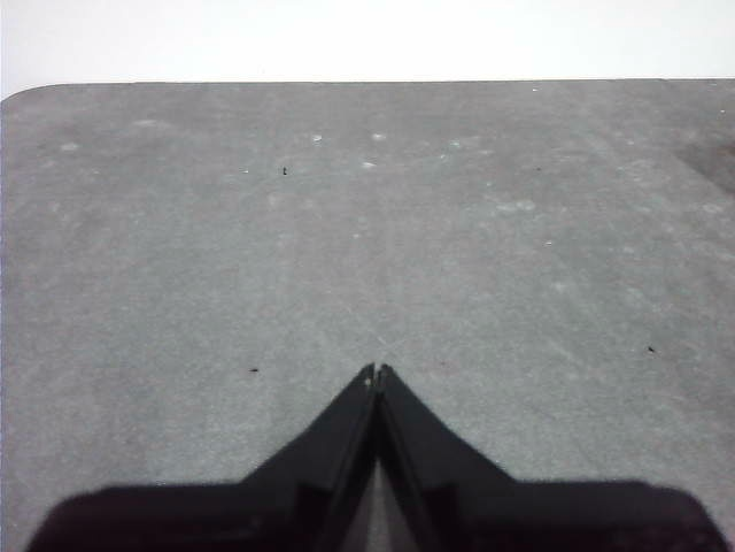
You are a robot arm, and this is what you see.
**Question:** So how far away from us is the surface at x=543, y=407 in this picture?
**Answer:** 257 mm

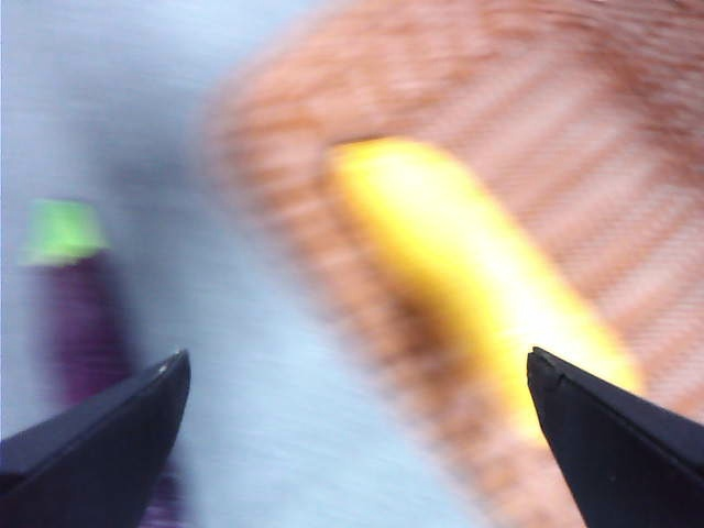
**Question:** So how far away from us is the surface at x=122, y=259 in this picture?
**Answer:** 260 mm

